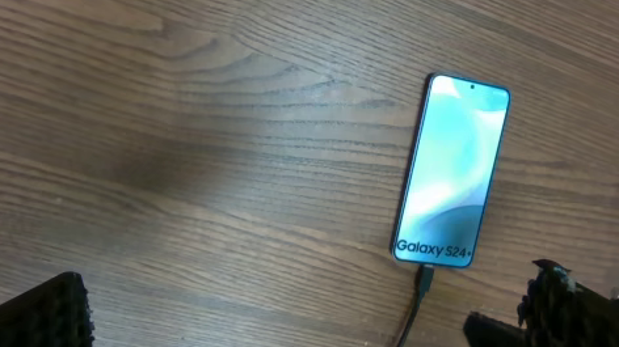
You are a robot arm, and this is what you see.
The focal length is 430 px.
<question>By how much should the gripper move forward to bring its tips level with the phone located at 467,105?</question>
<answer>roughly 254 millimetres</answer>
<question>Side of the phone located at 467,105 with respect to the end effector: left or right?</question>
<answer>right</answer>
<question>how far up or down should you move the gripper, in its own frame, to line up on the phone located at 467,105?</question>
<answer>down by 49 millimetres</answer>
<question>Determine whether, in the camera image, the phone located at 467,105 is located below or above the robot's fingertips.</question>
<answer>above</answer>
